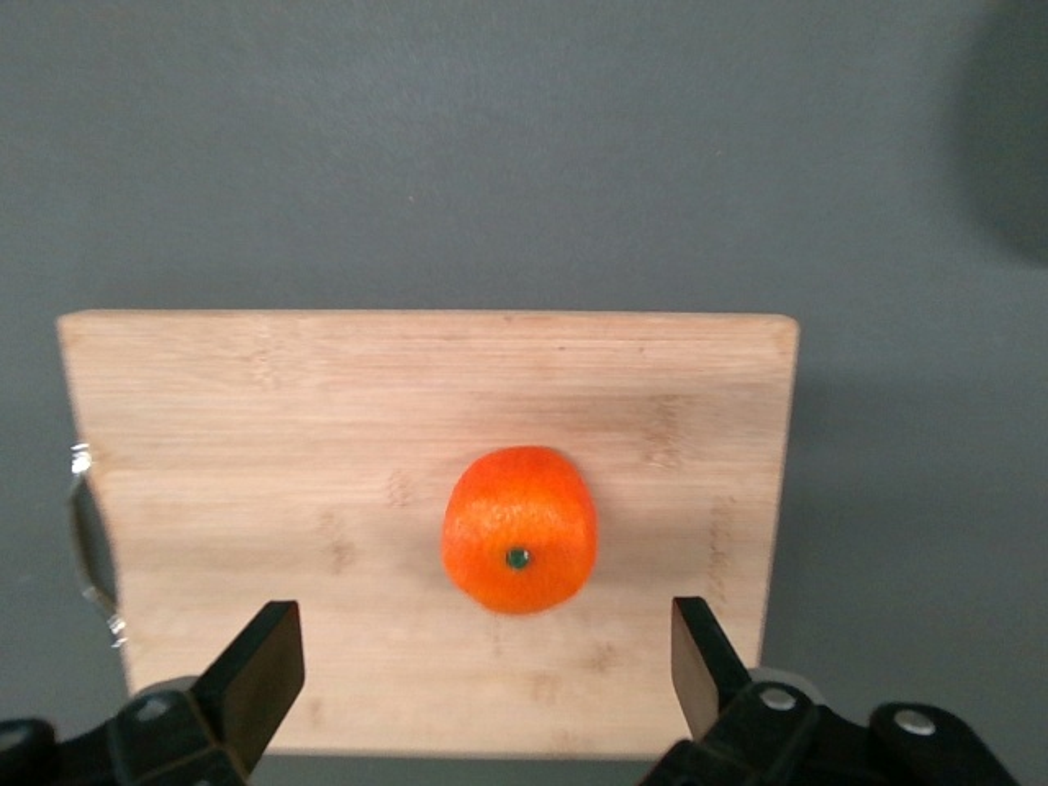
Does the orange @ 519,529 appear to the left or to the right of the board @ 295,426 in the frame?
Answer: right
Is the board @ 295,426 wider than 8 inches in width? Return a boolean.
Answer: true
